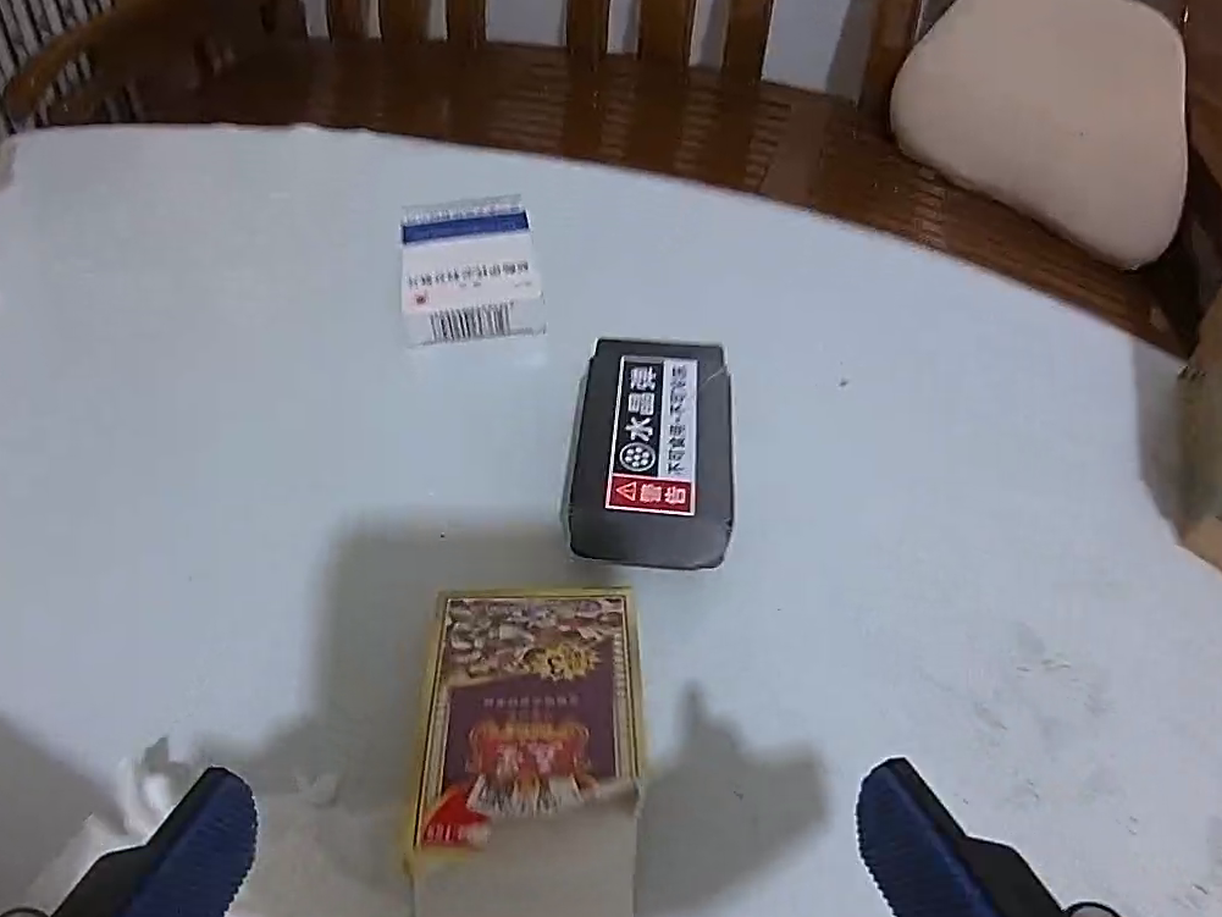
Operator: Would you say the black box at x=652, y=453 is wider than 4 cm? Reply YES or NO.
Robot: YES
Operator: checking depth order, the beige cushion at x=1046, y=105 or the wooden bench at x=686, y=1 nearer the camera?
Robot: beige cushion
